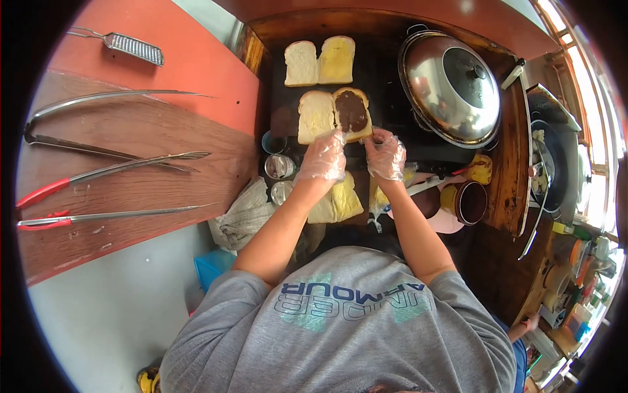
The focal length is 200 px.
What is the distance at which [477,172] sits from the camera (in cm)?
55.5

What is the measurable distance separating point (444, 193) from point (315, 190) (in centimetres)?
45.5

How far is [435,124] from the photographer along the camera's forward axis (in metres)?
0.377

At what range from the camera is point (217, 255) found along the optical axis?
0.526m

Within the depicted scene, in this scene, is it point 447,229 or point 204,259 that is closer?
point 204,259

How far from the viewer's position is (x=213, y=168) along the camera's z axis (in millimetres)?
379

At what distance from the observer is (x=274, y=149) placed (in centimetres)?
65.8

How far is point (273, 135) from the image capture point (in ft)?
1.677

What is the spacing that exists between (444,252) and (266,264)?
0.355 m

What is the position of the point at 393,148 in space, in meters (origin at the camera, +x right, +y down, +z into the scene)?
(0.148, -0.117, 0.405)

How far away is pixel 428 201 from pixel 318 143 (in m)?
0.432

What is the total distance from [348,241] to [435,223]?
31.3 cm

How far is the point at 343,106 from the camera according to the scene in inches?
18.33

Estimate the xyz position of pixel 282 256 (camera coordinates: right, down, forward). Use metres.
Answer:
(-0.080, 0.102, 0.373)

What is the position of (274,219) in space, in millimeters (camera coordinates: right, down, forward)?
(-92, 31, 361)

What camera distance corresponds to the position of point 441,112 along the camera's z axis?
0.381 m

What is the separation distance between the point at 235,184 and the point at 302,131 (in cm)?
21.7

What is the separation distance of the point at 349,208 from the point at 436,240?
0.319 metres

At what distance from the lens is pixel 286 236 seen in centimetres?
36.0
